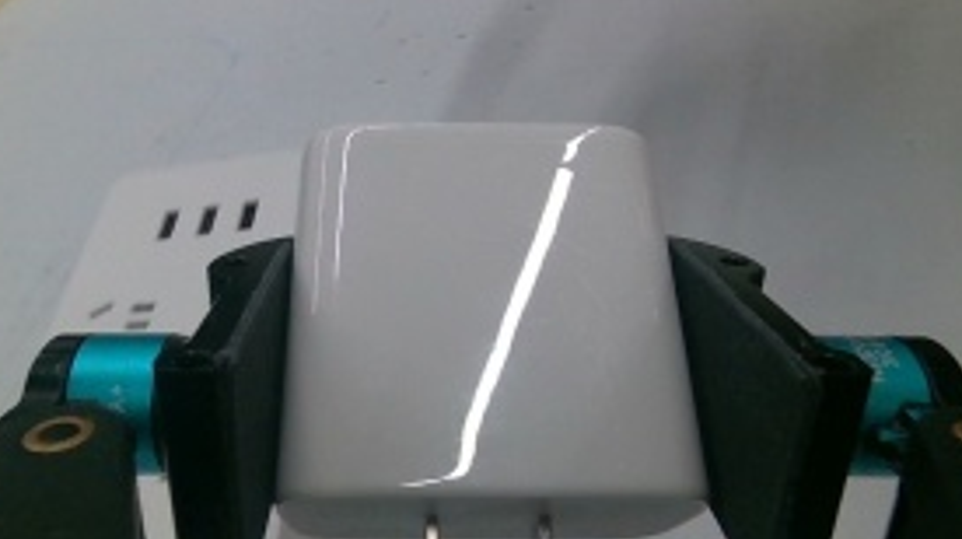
Q: Scrolling through this picture from its upper end, which of the white charger block near (487, 397) or the power strip near (183, 211) do you come across first?
[1] the white charger block [2] the power strip
A: 2
Q: If the white charger block near (487, 397) gets picked up only if it is not closer to the camera than the power strip near (183, 211), does the white charger block near (487, 397) get picked up?
[1] yes [2] no
A: 2
Q: Suppose you trimmed away the left half of the picture. Would most of the power strip near (183, 211) remain?
[1] no [2] yes
A: 1
Q: Suppose the gripper picks items starting from the bottom of the frame and working up. Which of the power strip near (183, 211) or the white charger block near (487, 397) does it pick second?
[1] the white charger block [2] the power strip
A: 2
Q: Working leftmost-first in the camera view, which should be grasped before the other, the white charger block near (487, 397) or the power strip near (183, 211)?
[1] the power strip [2] the white charger block
A: 1
Q: If the camera were focused on the power strip near (183, 211), would switching to the white charger block near (487, 397) mean focusing nearer?
[1] yes [2] no
A: 1
